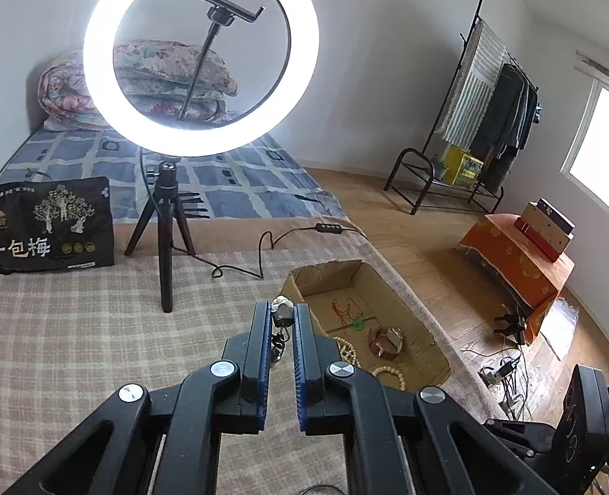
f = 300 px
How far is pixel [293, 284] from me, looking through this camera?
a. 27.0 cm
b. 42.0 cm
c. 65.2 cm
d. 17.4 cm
b.
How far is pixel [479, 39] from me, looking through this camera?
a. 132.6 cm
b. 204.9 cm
a.
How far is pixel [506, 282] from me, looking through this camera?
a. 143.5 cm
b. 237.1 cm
a.
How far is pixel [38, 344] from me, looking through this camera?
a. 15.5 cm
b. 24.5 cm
b.
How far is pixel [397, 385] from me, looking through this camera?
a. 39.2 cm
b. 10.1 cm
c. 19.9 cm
a.
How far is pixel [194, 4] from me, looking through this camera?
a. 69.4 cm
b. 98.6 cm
b.
